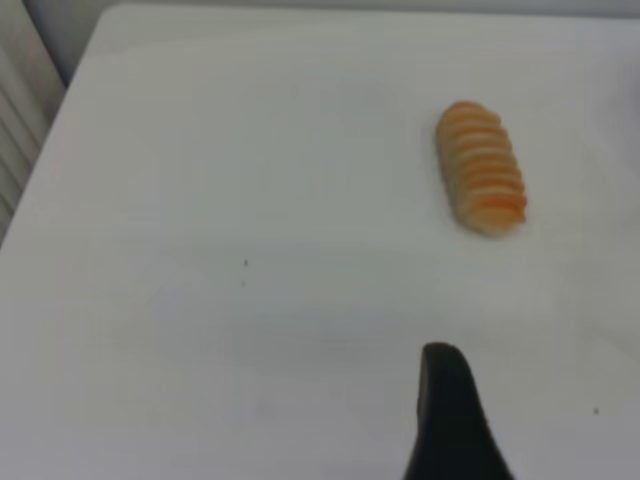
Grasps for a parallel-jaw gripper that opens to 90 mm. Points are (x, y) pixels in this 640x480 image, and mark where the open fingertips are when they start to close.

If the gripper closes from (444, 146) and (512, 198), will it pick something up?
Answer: No

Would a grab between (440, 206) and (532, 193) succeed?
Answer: Yes

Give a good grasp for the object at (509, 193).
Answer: [[432, 172], [522, 170]]

